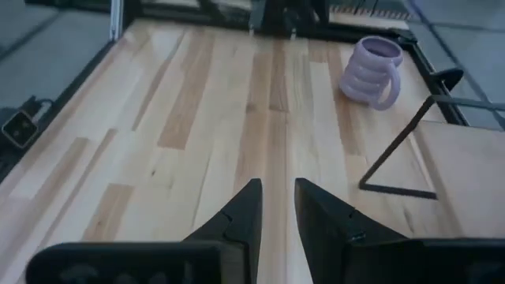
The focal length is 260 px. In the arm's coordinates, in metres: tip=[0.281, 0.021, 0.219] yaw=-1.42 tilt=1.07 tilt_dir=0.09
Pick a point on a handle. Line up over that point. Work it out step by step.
Handle: pixel (383, 106)
Going straight down, the gripper lands: below the image
Gap right in the image ≈ 0.244 m
Gap up in the image ≈ 0.296 m
Image right, in the arm's axes = (cos(yaw), sin(yaw)) = (cos(-1.42), sin(-1.42)) = (0.150, -0.989)
Image up, in the arm's axes = (-sin(yaw), cos(yaw)) = (0.989, 0.150)
Move = gap right · image right + gap up · image up = 0.244 · (0.150, -0.989) + 0.296 · (0.989, 0.150) = (0.329, -0.197) m
Target = tip + move = (0.281, 0.021) + (0.329, -0.197) = (0.610, -0.176) m
Distance to move = √(0.329² + (-0.197)²) = 0.383 m
Lined up to begin with (within 0.02 m)? 0.383 ≥ 0.02, so no
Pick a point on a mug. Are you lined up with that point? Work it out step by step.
Mug: pixel (375, 59)
Going straight down, the gripper lands: below the image
Gap right in the image ≈ 0.215 m
Gap up in the image ≈ 0.342 m
Image right, in the arm's axes = (cos(yaw), sin(yaw)) = (cos(-1.42), sin(-1.42)) = (0.150, -0.989)
Image up, in the arm's axes = (-sin(yaw), cos(yaw)) = (0.989, 0.150)
Move = gap right · image right + gap up · image up = 0.215 · (0.150, -0.989) + 0.342 · (0.989, 0.150) = (0.370, -0.161) m
Target = tip + move = (0.281, 0.021) + (0.370, -0.161) = (0.651, -0.140) m
Distance to move = √(0.370² + (-0.161)²) = 0.404 m
Lined up (within 0.02 m)? 0.404 ≥ 0.02, so no
